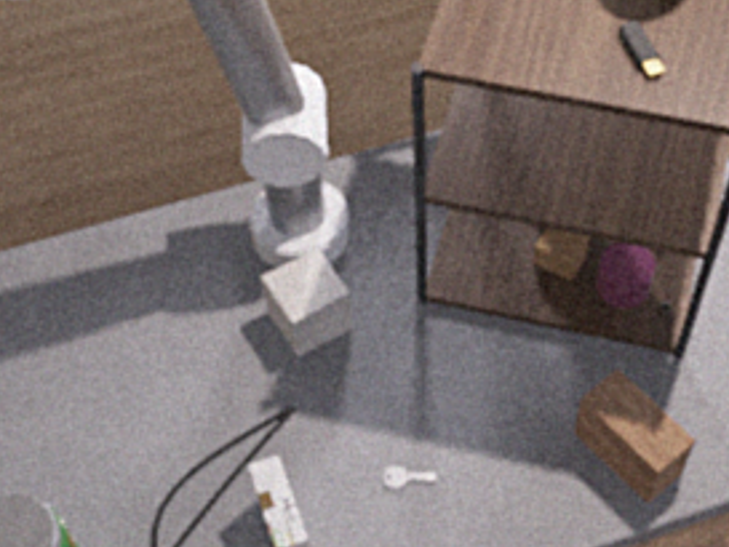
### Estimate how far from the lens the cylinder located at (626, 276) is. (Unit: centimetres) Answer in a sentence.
The camera is 118.1 cm from the cylinder located at (626, 276).

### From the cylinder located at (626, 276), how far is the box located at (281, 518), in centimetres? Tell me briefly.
Just about 40.5 cm.

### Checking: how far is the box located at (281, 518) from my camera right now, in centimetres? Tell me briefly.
103.4 cm from the camera.

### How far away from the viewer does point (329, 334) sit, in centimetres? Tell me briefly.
About 120.4 cm from the camera.

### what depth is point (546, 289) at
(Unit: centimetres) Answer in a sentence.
It's 122.2 cm away.

